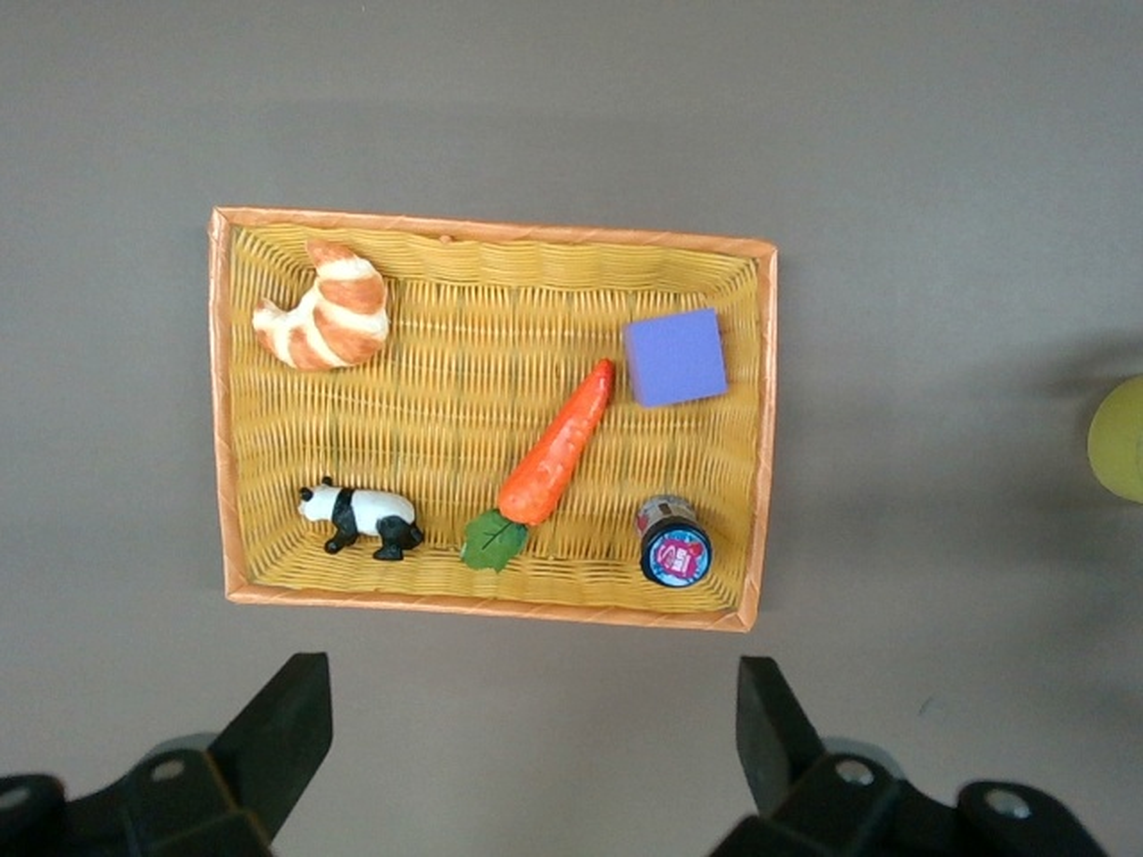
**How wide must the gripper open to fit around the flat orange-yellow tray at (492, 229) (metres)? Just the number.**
0.28

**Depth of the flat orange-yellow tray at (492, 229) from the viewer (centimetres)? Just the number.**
48

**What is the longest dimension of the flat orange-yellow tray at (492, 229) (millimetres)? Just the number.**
401

